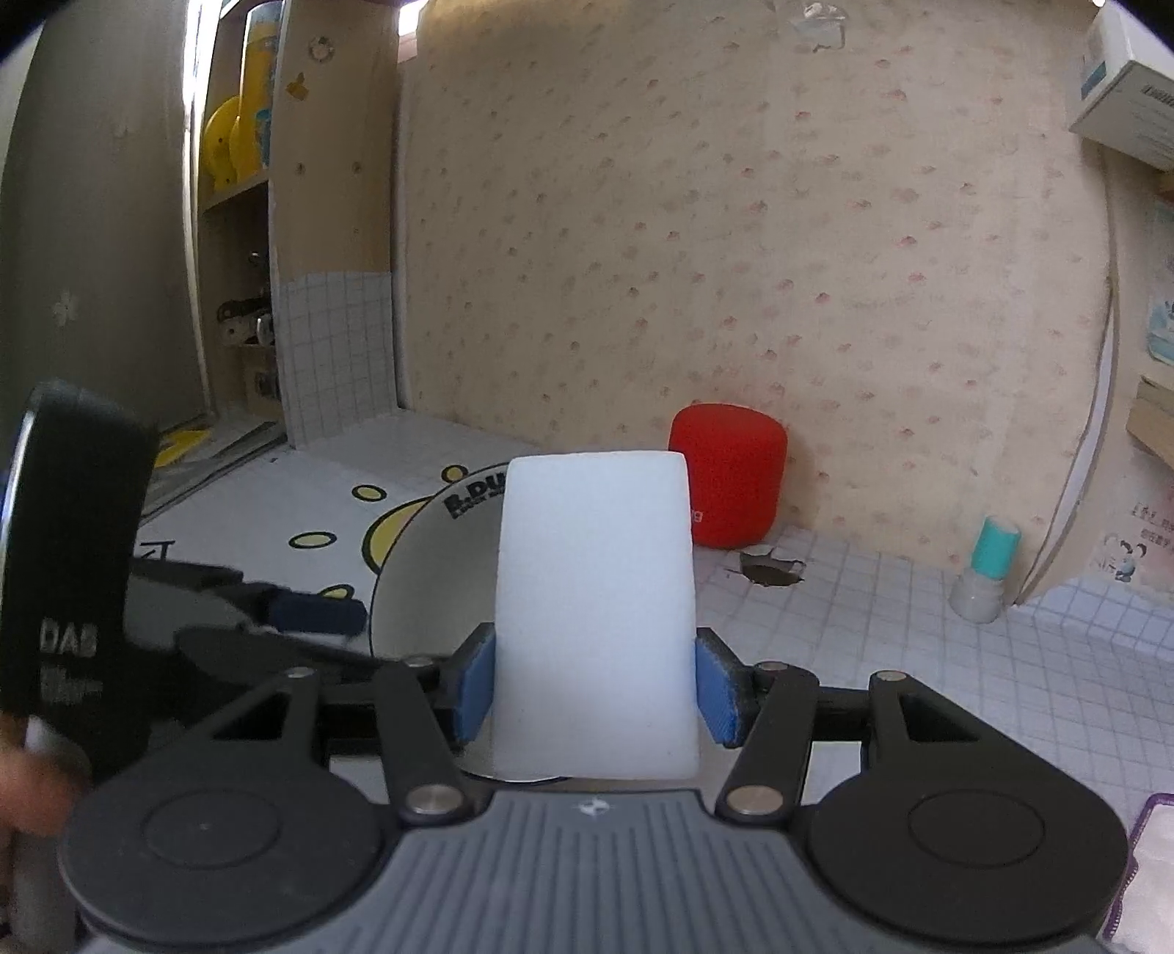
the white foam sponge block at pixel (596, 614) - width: 0.05 meters.
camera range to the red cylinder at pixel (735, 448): 0.32 meters.
